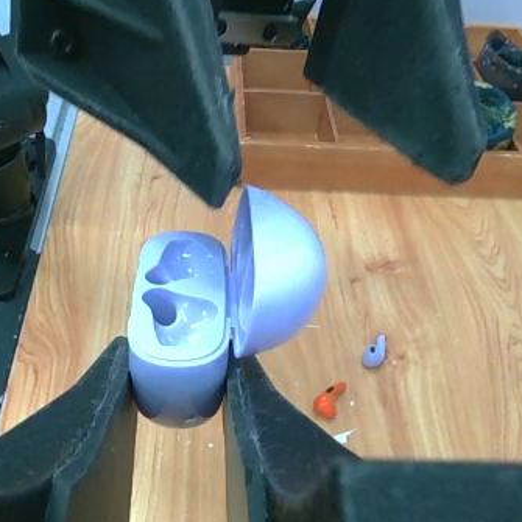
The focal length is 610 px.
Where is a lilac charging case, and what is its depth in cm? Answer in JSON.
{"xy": [198, 306], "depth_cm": 12.7}
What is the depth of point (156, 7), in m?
0.124
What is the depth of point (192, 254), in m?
0.140
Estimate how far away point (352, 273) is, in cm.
49.9
